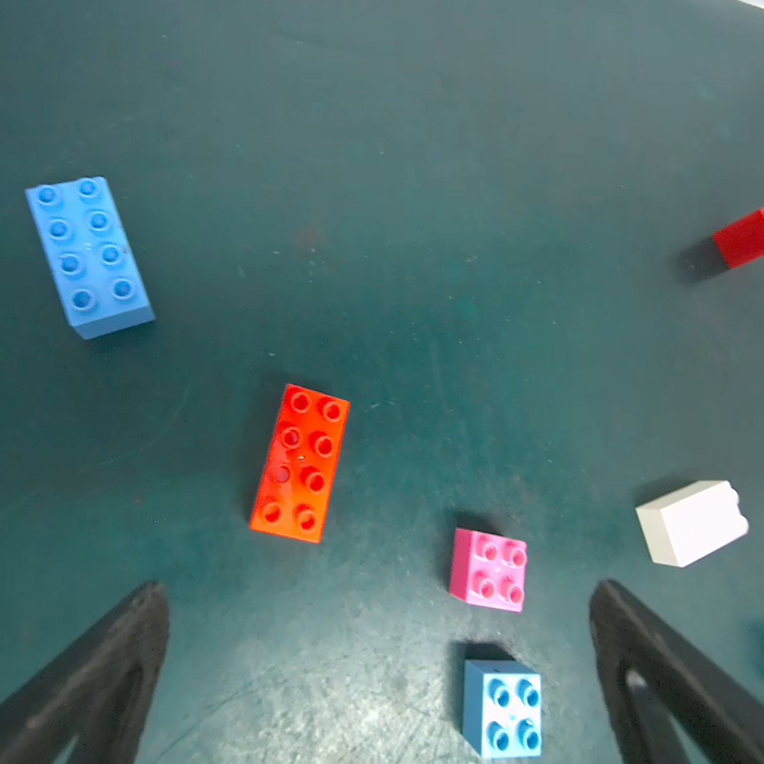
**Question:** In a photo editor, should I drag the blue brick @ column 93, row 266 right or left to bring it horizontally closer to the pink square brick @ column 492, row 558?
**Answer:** Right.

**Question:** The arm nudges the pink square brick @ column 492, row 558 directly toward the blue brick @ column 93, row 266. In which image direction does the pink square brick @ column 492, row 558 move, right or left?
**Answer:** Left.

